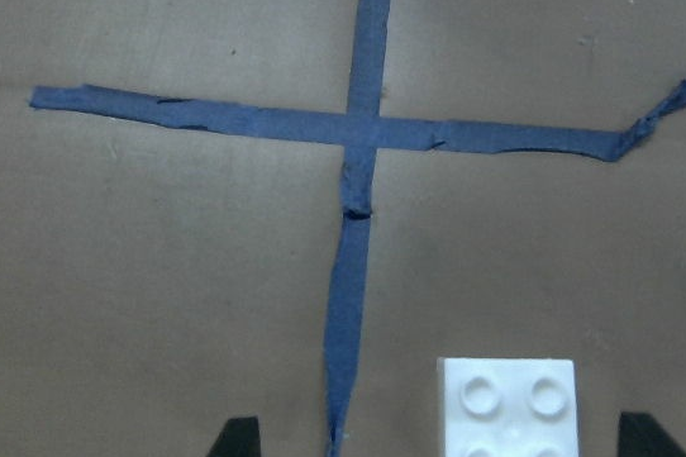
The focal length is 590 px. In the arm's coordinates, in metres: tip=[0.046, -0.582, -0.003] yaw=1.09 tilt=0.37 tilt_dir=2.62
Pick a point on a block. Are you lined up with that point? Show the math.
Block: pixel (509, 425)
Spot straight below the gripper: (437, 433)
Error right in the image ≈ 0.016 m
Error up in the image ≈ 0.003 m
Image right, in the arm's axes = (cos(yaw), sin(yaw)) = (cos(1.09), sin(1.09)) = (0.462, 0.887)
Image up, in the arm's axes = (-sin(yaw), cos(yaw)) = (-0.887, 0.462)
Move = error right × image right + error up × image up = 0.016 × (0.462, 0.887) + 0.003 × (-0.887, 0.462) = (0.005, 0.016) m
Goal = tip + move = (0.046, -0.582) + (0.005, 0.016) = (0.051, -0.566) m
Length of the move = √(0.005² + 0.016²) = 0.017 m
Lined up (within 0.02 m)? 0.017 < 0.02, so yes
